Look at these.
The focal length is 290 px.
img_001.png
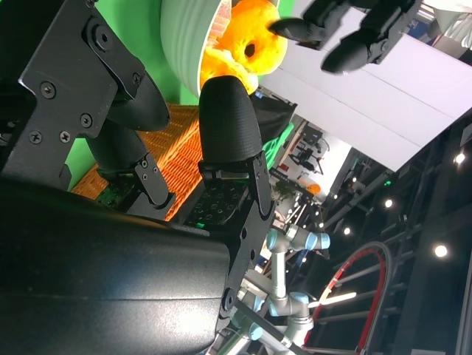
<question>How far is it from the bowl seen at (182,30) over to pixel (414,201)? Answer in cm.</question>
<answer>519.7 cm</answer>
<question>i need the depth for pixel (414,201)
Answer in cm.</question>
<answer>460.2 cm</answer>
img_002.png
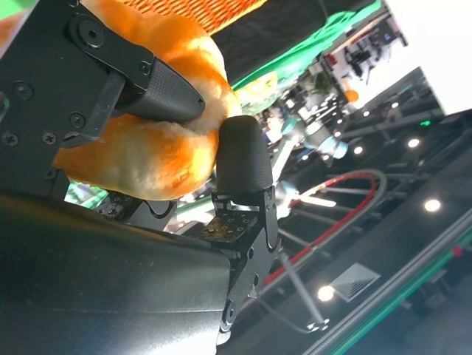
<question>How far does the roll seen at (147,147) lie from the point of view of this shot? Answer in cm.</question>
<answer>9.1 cm</answer>
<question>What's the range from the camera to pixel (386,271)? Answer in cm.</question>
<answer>308.1 cm</answer>
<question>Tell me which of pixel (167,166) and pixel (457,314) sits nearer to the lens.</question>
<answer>pixel (167,166)</answer>
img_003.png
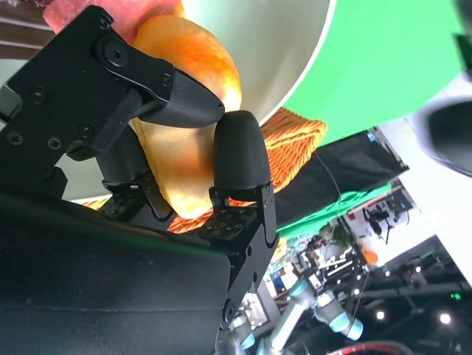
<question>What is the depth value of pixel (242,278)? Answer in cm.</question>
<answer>9.1 cm</answer>
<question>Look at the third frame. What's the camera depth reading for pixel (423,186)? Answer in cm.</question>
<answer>244.6 cm</answer>
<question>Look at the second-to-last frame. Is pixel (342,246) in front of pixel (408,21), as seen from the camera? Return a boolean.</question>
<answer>false</answer>
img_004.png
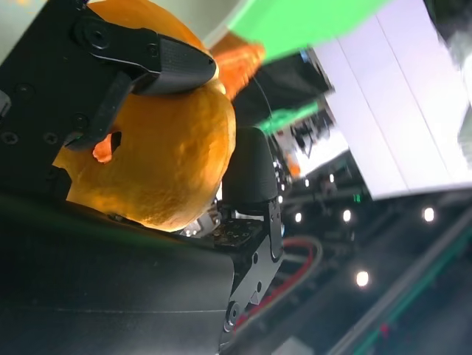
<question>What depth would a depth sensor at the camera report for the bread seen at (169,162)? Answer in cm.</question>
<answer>10.1 cm</answer>
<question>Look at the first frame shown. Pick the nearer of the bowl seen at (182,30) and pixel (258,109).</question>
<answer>the bowl seen at (182,30)</answer>
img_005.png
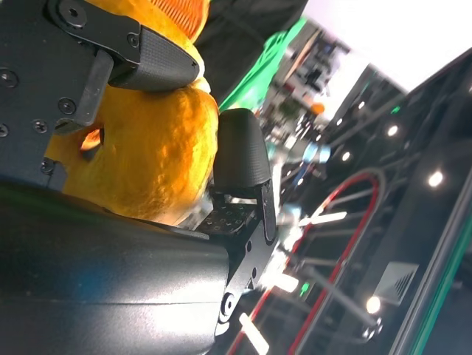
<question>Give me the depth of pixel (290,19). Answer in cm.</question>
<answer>104.9 cm</answer>
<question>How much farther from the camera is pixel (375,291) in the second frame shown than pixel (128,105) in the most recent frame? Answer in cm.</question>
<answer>259.7 cm</answer>
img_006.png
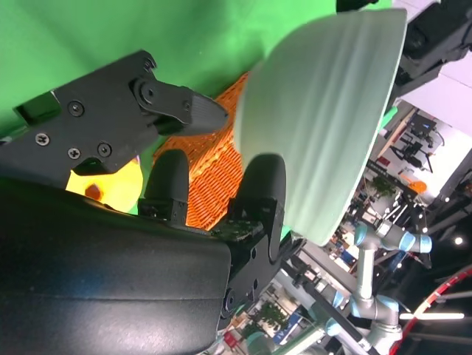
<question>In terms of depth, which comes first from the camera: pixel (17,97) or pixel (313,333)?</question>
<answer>pixel (17,97)</answer>
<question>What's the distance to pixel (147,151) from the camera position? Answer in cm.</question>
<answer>40.5 cm</answer>
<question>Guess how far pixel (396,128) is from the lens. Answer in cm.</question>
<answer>337.9 cm</answer>
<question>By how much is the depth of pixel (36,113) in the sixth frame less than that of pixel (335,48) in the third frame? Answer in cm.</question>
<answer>26.1 cm</answer>
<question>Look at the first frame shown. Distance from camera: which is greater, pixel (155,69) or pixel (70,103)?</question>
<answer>pixel (155,69)</answer>
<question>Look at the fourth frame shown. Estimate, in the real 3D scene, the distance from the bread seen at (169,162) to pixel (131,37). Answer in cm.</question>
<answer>4.1 cm</answer>
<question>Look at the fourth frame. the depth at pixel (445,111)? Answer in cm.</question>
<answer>210.7 cm</answer>
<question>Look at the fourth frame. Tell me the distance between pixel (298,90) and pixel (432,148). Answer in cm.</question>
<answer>181.7 cm</answer>
